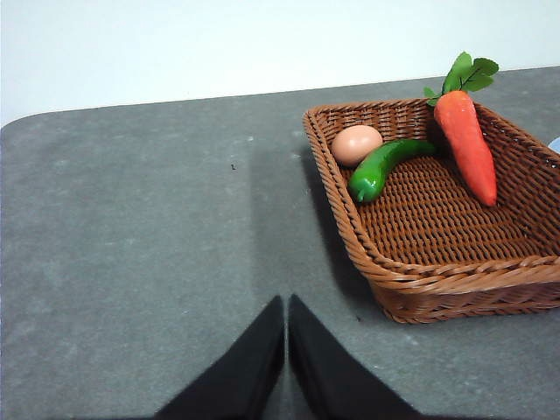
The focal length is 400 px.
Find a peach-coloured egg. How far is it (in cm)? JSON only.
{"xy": [356, 143], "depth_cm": 41.4}
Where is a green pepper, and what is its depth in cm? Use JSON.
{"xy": [384, 164], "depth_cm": 38.2}
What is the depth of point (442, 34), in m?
0.730
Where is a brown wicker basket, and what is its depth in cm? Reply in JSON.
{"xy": [455, 285], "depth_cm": 20.9}
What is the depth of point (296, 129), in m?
0.570
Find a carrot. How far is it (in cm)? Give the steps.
Pixel: (465, 140)
Endpoints: (454, 156), (485, 142)
Span in the image = √((485 - 454)² + (156 - 142)²) = 34 px
Actual span ≈ 3.2 cm
Distance = focal length × actual span / span in the image = 400 × 3.2 / 34 = 37.6 cm
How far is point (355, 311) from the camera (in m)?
0.278
